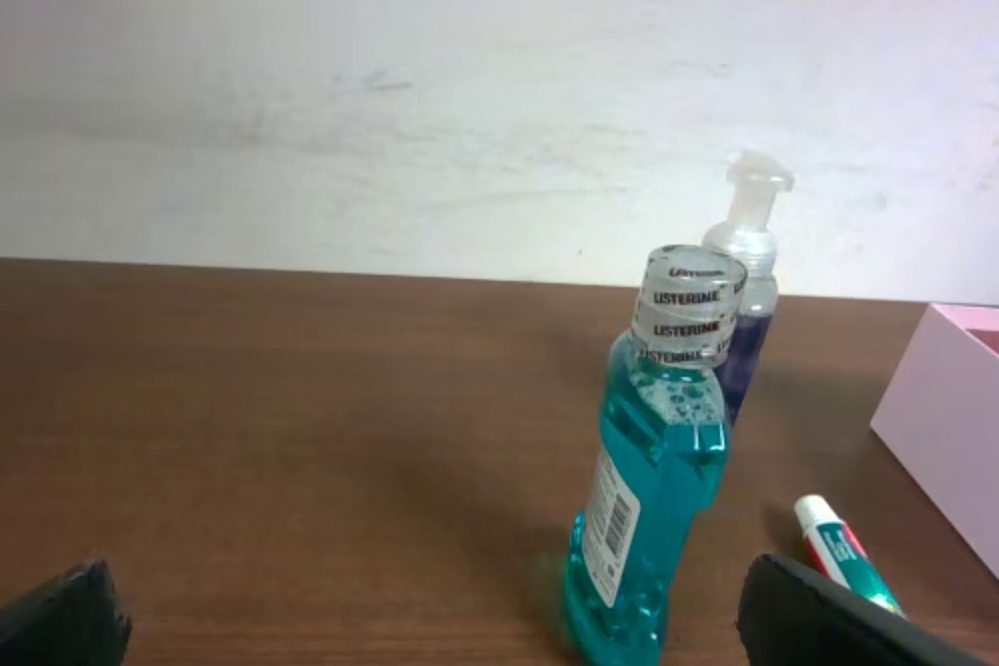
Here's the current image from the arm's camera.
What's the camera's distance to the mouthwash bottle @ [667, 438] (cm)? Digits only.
20.3
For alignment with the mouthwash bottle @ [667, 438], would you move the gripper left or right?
right
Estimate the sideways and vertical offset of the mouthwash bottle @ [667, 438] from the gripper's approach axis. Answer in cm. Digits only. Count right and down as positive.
[7.2, 3.8]
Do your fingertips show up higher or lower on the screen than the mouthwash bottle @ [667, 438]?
lower
